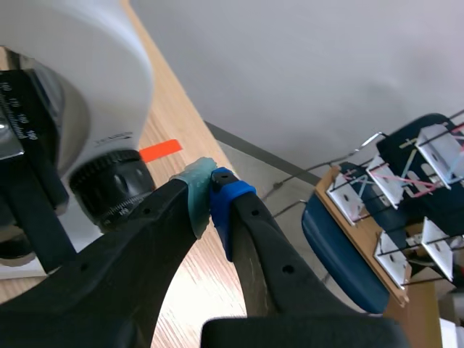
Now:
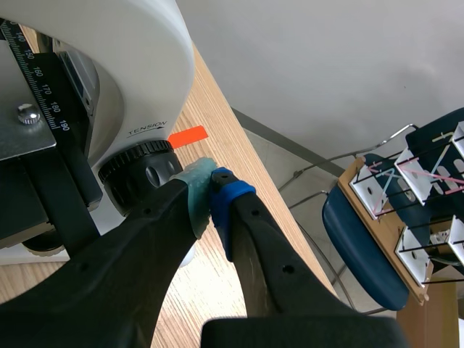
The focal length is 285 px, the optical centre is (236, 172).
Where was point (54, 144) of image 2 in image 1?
[22, 152]
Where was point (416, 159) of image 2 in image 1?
[387, 165]
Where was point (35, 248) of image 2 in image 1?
[2, 255]
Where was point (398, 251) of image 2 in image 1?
[376, 255]
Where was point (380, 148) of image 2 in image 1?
[353, 157]
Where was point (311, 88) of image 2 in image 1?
[284, 102]
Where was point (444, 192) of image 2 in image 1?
[415, 195]
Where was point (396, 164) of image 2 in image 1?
[368, 170]
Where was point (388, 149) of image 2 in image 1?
[361, 157]
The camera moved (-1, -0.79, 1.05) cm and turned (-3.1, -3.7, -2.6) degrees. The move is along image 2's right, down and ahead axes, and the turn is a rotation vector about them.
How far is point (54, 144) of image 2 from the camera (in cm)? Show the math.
In image 1: (22, 152)
Lens distortion: small
Without the rotation = (22, 152) rotated by (3.1, 3.7, 2.6) degrees = (50, 129)
Parallax in y = 129 - 144 = -15 px
Pixels from centre = 129 - 172 = -43 px
Depth = (focal length * move down - pixels from centre * move ahead) / parallax = (285 * (-0.79) - (-43) * 1.05) / (-15) = (-225.15 - (-45.15)) / (-15) = -180 / (-15) = 12.0 cm
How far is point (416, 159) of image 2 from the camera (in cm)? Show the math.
In image 1: (387, 165)
Lens distortion: small
Without the rotation = (387, 165) rotated by (3.1, 3.7, 2.6) degrees = (412, 157)
Parallax in x = 412 - 416 = -4 px, too small to triangulate
Depth ~ 88.1 cm
